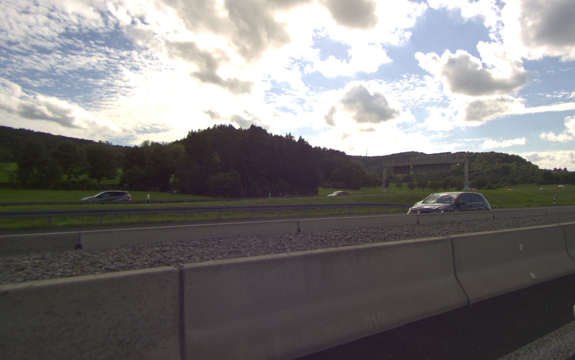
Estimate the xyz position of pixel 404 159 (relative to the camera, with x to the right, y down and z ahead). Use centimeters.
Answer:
(2783, -476, 7442)

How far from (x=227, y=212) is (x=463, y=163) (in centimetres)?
5675

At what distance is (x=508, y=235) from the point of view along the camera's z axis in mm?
4992

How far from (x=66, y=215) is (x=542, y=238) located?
66.9 ft

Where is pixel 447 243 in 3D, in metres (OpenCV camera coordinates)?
(2.16, 0.82, 4.20)

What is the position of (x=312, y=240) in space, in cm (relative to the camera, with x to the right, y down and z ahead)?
(39, 90, 476)

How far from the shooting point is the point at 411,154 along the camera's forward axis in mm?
73028

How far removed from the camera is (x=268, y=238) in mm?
4880

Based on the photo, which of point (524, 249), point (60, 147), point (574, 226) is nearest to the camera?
point (524, 249)

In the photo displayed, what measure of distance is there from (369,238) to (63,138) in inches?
3367

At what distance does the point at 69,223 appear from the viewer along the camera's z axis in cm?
1443

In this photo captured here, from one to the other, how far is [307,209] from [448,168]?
172 feet

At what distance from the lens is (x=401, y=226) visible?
6350 millimetres

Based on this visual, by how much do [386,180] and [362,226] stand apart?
75509 mm

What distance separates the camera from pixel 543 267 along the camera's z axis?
4.96 m

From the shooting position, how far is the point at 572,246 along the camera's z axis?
6122 mm

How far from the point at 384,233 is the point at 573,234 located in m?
4.08

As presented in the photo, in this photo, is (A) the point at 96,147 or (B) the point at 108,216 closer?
(B) the point at 108,216

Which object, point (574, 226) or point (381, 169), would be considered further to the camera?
point (381, 169)

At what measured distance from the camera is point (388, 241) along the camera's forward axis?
15.3 feet

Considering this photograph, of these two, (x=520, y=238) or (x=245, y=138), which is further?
(x=245, y=138)

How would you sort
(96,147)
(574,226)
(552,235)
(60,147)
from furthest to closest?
(96,147) → (60,147) → (574,226) → (552,235)

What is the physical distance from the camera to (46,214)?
556 inches
